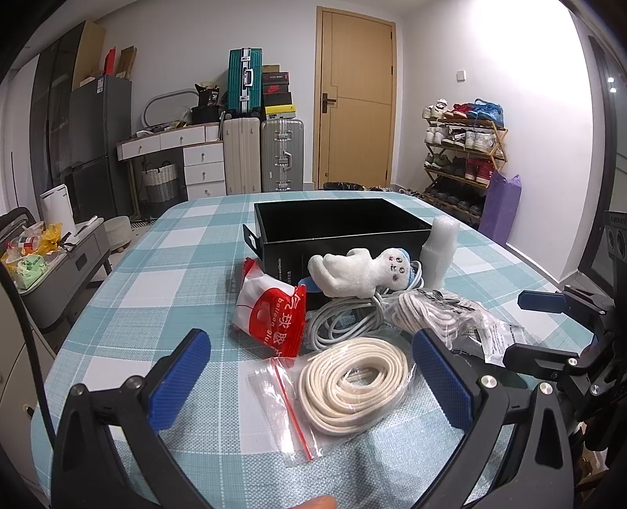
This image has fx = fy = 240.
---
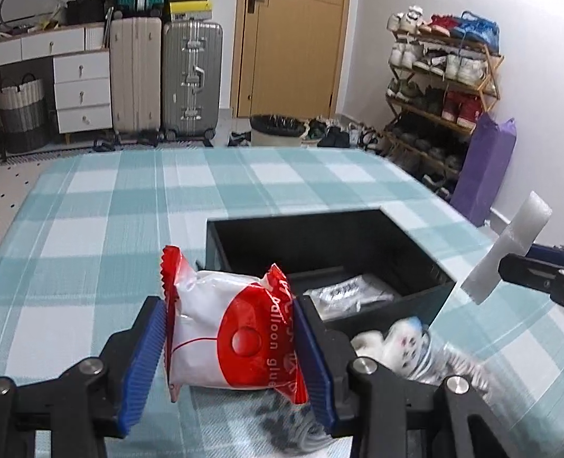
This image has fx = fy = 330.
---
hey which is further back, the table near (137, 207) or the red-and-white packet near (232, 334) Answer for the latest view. table
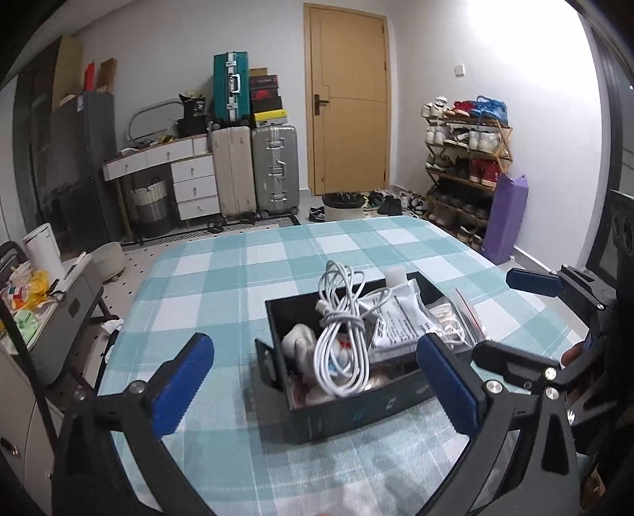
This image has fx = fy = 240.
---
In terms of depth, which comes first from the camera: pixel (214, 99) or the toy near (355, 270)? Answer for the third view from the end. toy near (355, 270)
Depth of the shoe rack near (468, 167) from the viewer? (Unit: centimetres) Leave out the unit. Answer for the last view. 133.6
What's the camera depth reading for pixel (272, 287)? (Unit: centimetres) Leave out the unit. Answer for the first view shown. 17.4
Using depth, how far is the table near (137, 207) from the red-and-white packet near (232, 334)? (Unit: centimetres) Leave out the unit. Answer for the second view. 33.1
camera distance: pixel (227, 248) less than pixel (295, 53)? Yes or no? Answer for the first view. Yes
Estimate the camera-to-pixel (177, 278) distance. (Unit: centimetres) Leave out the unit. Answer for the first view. 26.4
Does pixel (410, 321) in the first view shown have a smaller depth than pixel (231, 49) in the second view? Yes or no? Yes
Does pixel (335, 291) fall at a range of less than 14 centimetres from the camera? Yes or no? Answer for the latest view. No
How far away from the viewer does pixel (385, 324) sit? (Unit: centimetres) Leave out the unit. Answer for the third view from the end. 18.7
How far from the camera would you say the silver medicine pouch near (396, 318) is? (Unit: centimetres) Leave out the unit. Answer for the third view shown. 19.3
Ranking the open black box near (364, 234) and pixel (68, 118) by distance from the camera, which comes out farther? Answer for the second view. pixel (68, 118)
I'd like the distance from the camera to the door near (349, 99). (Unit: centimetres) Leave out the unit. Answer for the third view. 195.9
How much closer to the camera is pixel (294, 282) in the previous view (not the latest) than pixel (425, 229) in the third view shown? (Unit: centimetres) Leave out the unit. 25.7
